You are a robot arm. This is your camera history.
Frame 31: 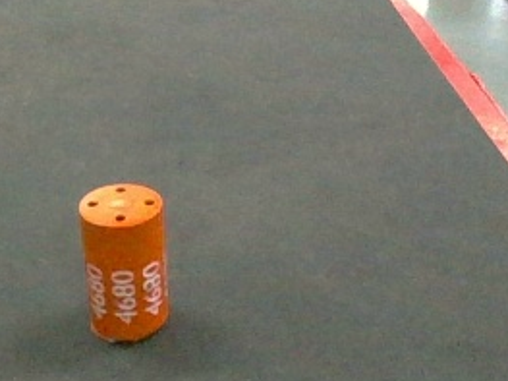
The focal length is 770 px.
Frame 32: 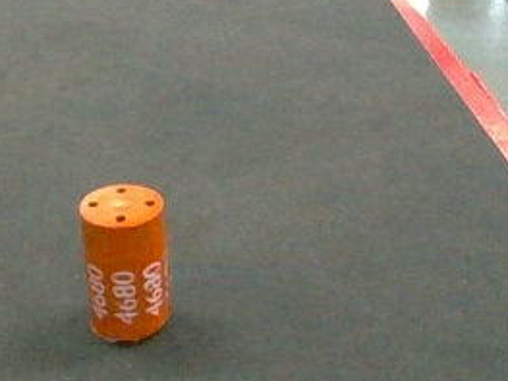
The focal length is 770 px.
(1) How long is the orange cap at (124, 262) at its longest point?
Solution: 8.6 cm.
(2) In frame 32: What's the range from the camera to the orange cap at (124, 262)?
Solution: 39.8 cm.
